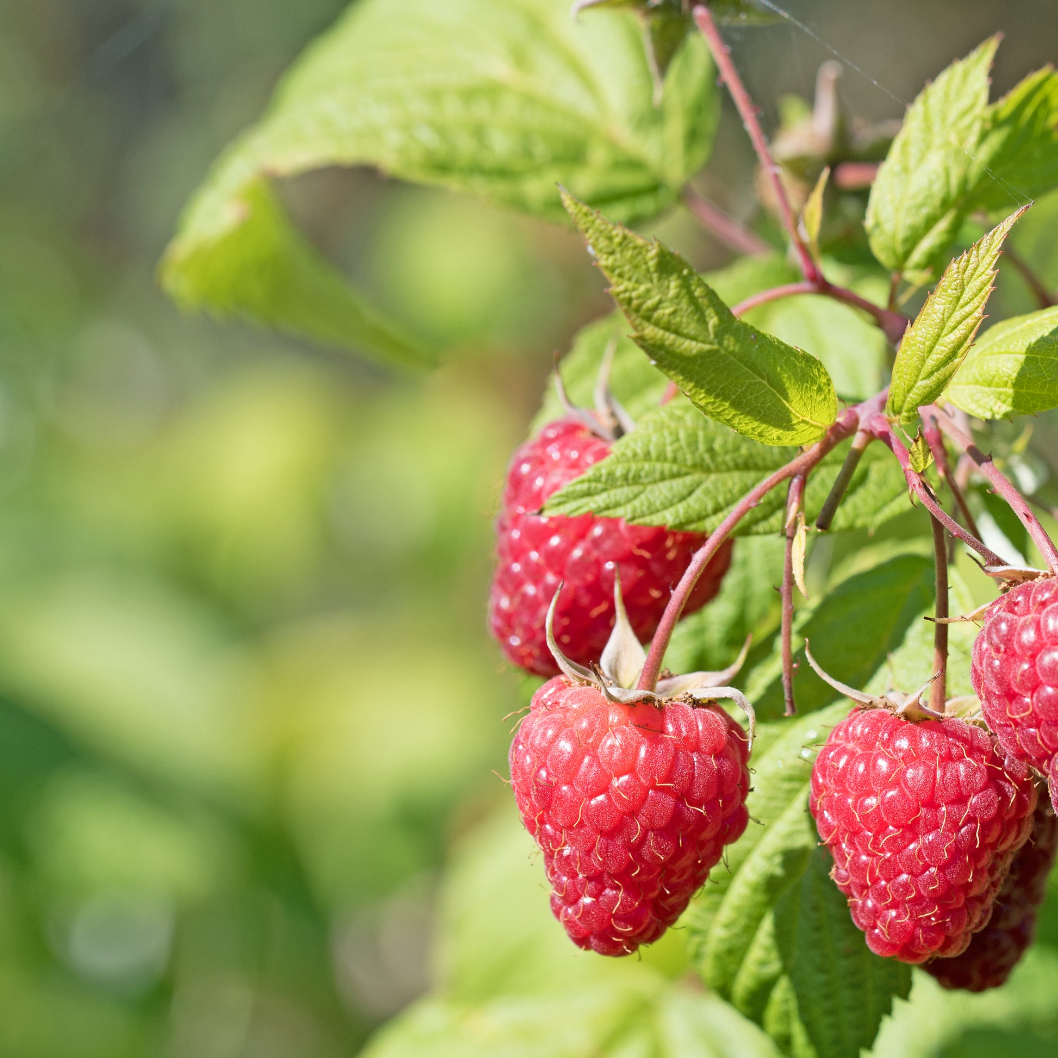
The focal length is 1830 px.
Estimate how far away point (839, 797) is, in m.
0.157
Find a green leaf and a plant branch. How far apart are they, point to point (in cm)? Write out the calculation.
Green leaf: at (717, 478), depth: about 15.8 cm
Plant branch: at (735, 517), depth: about 15.4 cm
Offset in the image plane: about 0.4 cm
Depth offset = 15.8 - 15.4 = 0.4 cm
Straight-line distance = sqrt(offset in the image plane^2 + depth offset^2) = sqrt(0.4^2 + 0.4^2) = 0.6 cm
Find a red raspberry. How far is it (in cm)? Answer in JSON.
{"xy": [627, 807], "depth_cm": 15.6}
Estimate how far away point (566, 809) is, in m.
0.158
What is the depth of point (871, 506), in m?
0.172
